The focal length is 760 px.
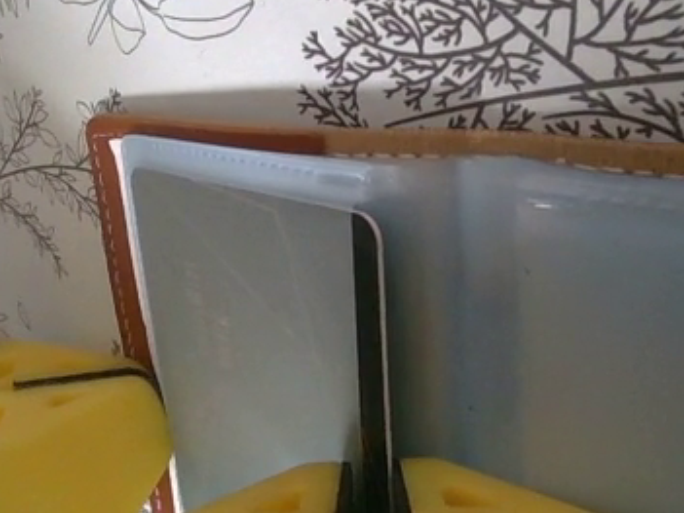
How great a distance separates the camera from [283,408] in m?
0.111

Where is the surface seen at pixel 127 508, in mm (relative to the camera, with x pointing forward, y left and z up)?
(129, 35, -41)

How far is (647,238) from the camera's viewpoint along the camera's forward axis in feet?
0.222

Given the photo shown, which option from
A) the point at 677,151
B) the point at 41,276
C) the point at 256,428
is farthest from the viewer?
the point at 41,276

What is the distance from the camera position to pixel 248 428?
0.120 meters

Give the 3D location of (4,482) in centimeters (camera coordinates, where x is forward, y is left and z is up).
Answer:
(11.1, 4.8, -3.2)

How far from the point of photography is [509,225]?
0.254 ft

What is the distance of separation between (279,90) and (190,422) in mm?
63

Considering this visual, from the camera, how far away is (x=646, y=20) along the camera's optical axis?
68 millimetres

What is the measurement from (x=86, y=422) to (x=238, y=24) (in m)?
0.067

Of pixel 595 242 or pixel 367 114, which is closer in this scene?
pixel 595 242

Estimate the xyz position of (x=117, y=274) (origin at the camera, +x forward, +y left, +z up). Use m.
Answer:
(0.141, 0.041, -0.003)

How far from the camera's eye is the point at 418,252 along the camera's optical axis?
8.6 cm

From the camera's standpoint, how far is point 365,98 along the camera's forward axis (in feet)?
0.305

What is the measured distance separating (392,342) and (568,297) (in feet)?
0.083

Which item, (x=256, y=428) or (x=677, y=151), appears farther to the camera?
(x=256, y=428)

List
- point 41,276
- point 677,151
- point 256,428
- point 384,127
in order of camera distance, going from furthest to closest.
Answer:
point 41,276
point 256,428
point 384,127
point 677,151

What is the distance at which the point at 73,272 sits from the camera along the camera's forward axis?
15.4 cm

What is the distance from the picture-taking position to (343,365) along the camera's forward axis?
3.86 inches

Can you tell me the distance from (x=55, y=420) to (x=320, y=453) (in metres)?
0.043

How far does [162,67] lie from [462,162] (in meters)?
0.057

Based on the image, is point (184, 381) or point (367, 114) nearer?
point (367, 114)
